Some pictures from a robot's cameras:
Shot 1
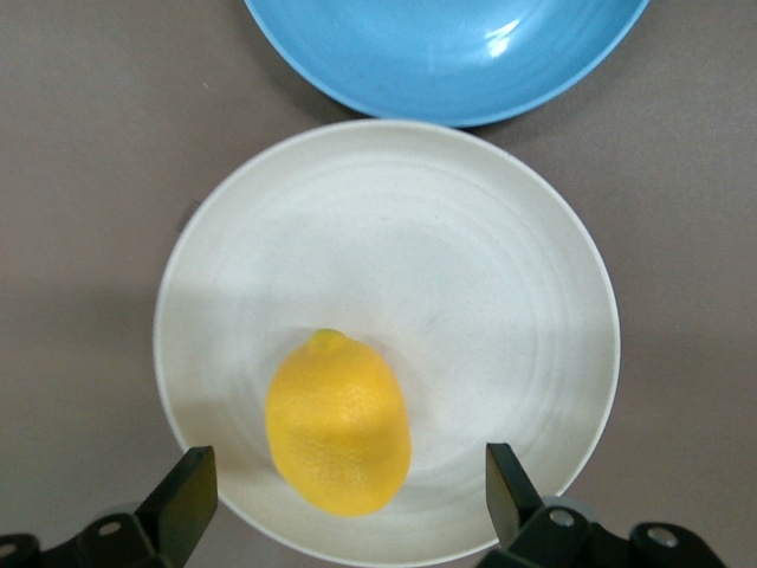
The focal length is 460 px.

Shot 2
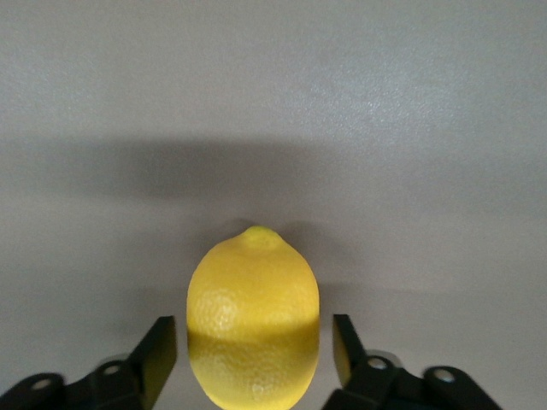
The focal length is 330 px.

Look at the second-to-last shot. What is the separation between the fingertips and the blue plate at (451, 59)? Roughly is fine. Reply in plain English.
Something like 0.18 m.
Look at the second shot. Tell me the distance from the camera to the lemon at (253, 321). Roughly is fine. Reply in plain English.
It's about 0.13 m away.
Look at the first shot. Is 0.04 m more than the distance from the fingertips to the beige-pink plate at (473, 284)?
no
